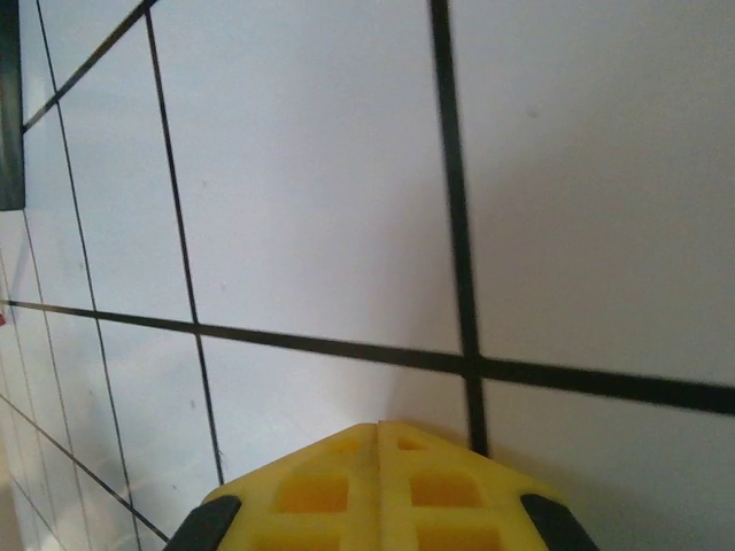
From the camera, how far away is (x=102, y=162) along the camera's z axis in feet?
0.59

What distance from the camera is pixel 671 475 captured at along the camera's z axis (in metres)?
0.06

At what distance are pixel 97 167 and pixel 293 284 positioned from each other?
128mm

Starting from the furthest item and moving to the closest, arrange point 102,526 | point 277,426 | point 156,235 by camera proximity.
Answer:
point 102,526
point 156,235
point 277,426

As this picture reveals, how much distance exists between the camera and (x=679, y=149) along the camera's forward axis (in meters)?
0.06

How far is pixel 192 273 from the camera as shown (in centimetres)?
14.3

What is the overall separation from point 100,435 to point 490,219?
255 mm

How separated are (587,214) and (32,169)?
288 mm

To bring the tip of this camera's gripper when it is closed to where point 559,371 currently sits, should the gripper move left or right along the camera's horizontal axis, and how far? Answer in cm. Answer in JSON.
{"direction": "right", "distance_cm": 2.7}

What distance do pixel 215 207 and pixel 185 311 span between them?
43 mm

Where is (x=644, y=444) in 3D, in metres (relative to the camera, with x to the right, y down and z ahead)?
(0.039, 0.023, 0.063)

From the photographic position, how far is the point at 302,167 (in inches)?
3.95

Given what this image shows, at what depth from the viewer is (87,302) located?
220mm

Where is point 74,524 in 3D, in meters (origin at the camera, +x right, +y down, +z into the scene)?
(-0.212, 0.177, 0.325)

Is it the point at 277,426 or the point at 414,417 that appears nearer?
the point at 414,417

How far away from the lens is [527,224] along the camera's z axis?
69 mm

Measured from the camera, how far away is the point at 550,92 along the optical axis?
0.06 metres

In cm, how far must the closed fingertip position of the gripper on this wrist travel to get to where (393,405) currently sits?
0.9

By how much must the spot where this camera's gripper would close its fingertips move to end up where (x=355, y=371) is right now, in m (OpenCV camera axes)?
(-0.005, -0.014, 0.007)

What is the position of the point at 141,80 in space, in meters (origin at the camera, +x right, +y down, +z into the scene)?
(-0.073, -0.065, 0.145)

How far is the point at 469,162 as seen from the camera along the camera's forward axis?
73mm

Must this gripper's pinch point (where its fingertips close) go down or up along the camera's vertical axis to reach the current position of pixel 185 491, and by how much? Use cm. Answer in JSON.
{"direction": "down", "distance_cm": 4.9}

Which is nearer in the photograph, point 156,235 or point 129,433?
point 156,235

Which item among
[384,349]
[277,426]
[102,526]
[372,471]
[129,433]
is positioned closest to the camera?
[372,471]
